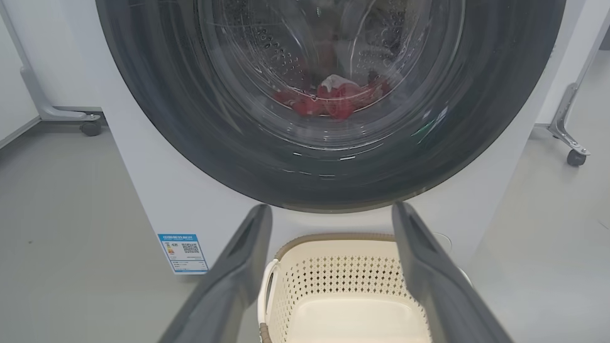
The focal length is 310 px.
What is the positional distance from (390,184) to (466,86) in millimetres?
159

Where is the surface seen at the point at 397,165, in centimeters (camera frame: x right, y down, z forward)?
(12.8, -0.8, 41.7)

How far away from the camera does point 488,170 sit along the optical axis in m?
0.44

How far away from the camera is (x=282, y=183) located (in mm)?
448

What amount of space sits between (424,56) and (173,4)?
311 millimetres

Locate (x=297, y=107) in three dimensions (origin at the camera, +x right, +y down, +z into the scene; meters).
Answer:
(-0.010, -0.090, 0.438)

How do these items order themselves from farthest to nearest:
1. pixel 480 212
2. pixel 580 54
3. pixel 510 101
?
pixel 580 54, pixel 480 212, pixel 510 101

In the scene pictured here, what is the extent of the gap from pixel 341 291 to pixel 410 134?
332mm

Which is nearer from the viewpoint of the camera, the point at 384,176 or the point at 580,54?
the point at 384,176

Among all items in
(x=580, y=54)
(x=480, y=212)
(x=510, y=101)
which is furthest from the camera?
(x=580, y=54)

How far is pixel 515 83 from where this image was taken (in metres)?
0.34

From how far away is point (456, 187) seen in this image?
46.4 cm

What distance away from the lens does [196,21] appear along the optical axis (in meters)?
0.37

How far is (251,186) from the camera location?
444 mm

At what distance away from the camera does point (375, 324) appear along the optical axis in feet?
1.73

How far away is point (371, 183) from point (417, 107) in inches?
4.81

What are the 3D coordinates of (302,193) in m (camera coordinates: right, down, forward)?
(-0.002, 0.033, 0.451)

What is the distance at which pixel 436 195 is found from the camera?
47.7cm

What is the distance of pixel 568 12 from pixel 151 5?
0.45 m

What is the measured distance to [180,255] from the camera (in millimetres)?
555

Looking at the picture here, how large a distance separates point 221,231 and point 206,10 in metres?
0.33

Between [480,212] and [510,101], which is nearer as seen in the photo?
[510,101]

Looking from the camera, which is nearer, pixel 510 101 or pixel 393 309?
pixel 510 101
